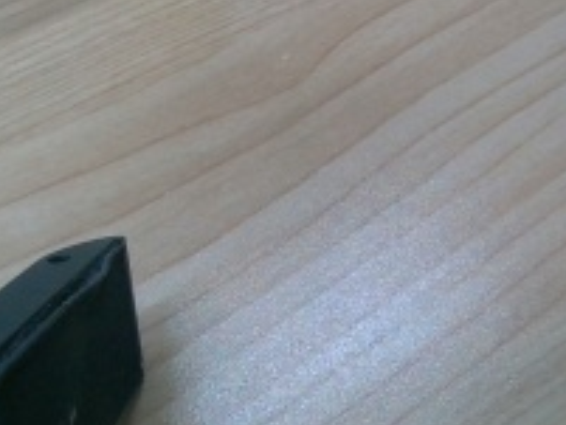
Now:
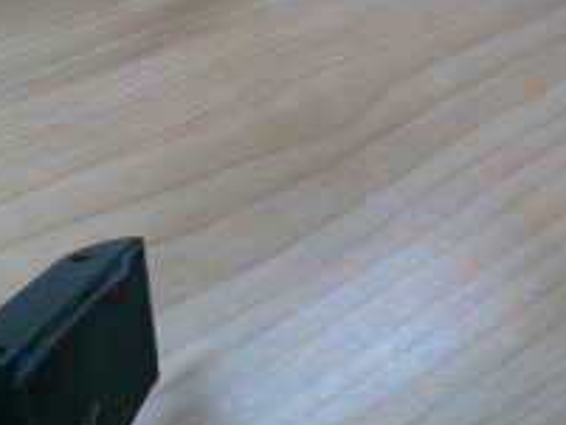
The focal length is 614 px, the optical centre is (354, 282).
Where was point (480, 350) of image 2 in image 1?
[452, 347]
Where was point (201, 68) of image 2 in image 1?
[122, 28]
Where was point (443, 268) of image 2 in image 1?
[408, 251]
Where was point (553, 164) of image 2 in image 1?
[536, 120]
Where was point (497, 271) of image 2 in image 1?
[471, 251]
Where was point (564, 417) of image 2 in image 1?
[554, 424]
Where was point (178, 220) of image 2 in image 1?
[95, 209]
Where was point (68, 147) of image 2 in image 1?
out of view
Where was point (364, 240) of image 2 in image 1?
[314, 222]
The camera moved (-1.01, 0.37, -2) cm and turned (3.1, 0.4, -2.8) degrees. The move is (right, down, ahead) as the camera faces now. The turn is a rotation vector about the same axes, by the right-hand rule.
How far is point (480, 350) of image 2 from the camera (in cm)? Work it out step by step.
Match in image 1: (452, 347)
Lens distortion: small
With the camera's turn undone = (452, 347) rotated by (-3.1, -0.4, 2.8) degrees = (444, 385)
Shift in x = 444 - 480 = -36 px
Pixels from centre = 444 - 354 = 90 px
Depth = (focal length * move right - pixels from centre * move ahead) / shift = (614 * (-1.01) - 90 * (-2)) / (-36) = (-620.14 - (-180)) / (-36) = -440.14 / (-36) = 12.2 cm
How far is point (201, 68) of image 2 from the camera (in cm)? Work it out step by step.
Match in image 1: (122, 28)
Lens distortion: small
With the camera's turn undone = (122, 28) rotated by (-3.1, -0.4, 2.8) degrees = (134, 55)
Shift in x = 134 - 201 = -67 px
Pixels from centre = 134 - 354 = -220 px
Depth = (focal length * move right - pixels from centre * move ahead) / shift = (614 * (-1.01) - (-220) * (-2)) / (-67) = (-620.14 - 440) / (-67) = -1060.14 / (-67) = 15.8 cm
